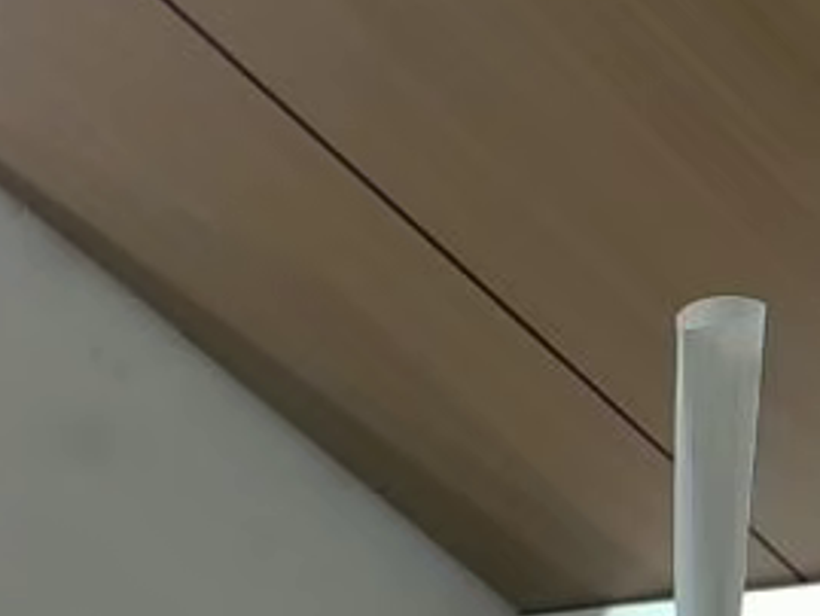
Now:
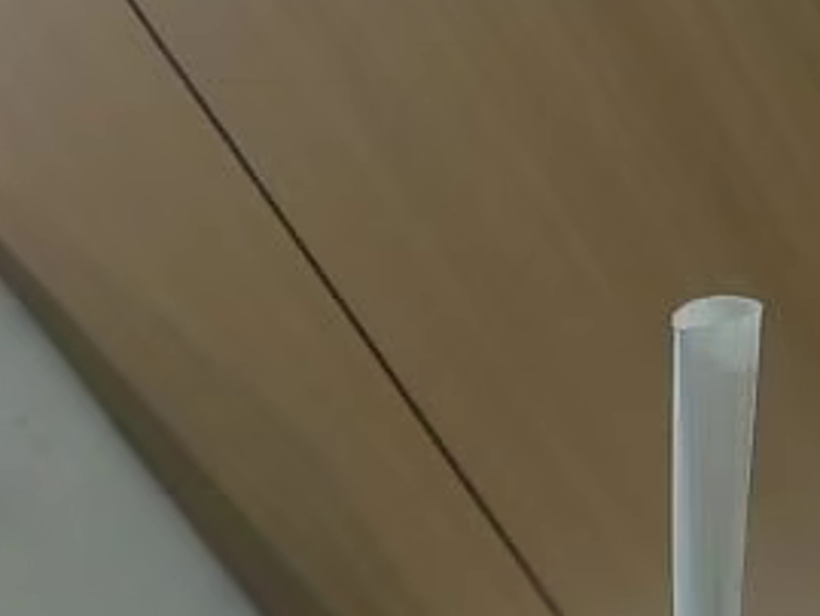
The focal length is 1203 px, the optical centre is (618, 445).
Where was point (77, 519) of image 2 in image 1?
[173, 437]
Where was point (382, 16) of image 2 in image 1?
out of view
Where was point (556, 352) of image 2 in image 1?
[567, 169]
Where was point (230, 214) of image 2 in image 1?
[216, 101]
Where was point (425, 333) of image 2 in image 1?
[436, 180]
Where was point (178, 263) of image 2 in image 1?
[186, 163]
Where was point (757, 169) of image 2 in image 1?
out of view
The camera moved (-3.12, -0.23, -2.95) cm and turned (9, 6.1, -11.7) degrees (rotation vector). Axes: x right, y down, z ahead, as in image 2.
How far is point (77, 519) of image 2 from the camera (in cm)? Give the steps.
Match in image 1: (173, 437)
Lens distortion: small
Without the rotation = (173, 437) rotated by (-9, -6.1, 11.7) degrees = (10, 521)
Parallax in x = 10 − 77 = -67 px
Pixels from centre = 10 − 618 = -608 px
Depth = (focal length × move right − pixels from centre × move ahead) / parallax = (1203 × (-3.12) − (-608) × (-2.95)) / (-67) = (-3753.36 − 1793.6) / (-67) = -5546.96 / (-67) = 82.8 cm
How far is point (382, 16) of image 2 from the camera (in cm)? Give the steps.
Match in image 1: out of view, so can't triangulate
Estimated depth ≈ 47.7 cm
